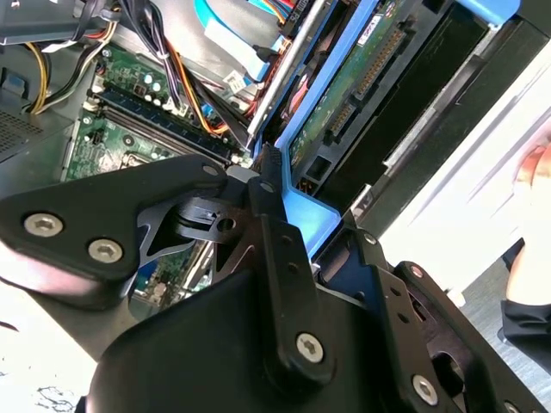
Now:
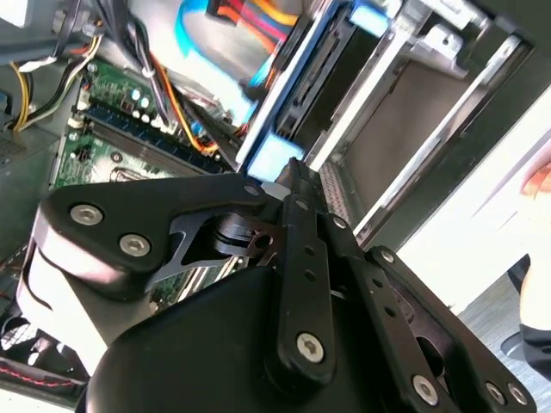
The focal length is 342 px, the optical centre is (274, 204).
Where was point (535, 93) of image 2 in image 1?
[523, 64]
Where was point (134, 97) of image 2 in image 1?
[147, 81]
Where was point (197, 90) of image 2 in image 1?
[206, 76]
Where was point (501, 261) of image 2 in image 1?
[498, 244]
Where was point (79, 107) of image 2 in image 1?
[94, 91]
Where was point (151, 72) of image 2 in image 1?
[166, 55]
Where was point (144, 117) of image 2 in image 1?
[155, 101]
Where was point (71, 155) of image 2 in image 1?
[85, 138]
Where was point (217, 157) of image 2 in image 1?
[225, 138]
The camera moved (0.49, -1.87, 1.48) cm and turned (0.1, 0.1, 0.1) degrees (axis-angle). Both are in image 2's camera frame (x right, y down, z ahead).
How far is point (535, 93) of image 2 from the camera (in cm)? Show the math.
Match in image 1: (523, 64)
Lens distortion: small
Without the rotation = (523, 64) rotated by (-0.1, -0.1, -0.1) degrees = (522, 64)
Disparity in y = 64 - 93 = -29 px
Pixels from centre = 64 - 204 = -140 px
Depth = (focal length * move down - pixels from centre * move ahead) / disparity = (342 * (-1.87) - (-140) * 1.48) / (-29) = (-639.54 - (-207.2)) / (-29) = -432.34 / (-29) = 14.9 cm
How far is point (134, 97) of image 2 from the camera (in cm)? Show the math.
Match in image 1: (147, 81)
Lens distortion: small
Without the rotation = (147, 81) rotated by (-0.1, -0.1, -0.1) degrees = (146, 82)
Disparity in y = 82 - 97 = -15 px
Pixels from centre = 82 - 204 = -122 px
Depth = (focal length * move down - pixels from centre * move ahead) / disparity = (342 * (-1.87) - (-122) * 1.48) / (-15) = (-639.54 - (-180.56)) / (-15) = -458.98 / (-15) = 30.6 cm
